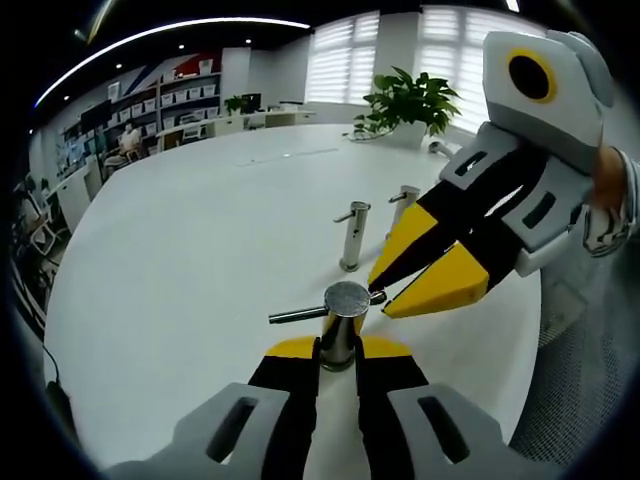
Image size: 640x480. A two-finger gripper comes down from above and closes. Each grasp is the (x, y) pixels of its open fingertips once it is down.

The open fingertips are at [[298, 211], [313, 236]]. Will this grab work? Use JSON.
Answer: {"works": false, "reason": "misses"}

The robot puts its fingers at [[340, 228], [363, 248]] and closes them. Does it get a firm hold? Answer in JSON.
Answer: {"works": true}

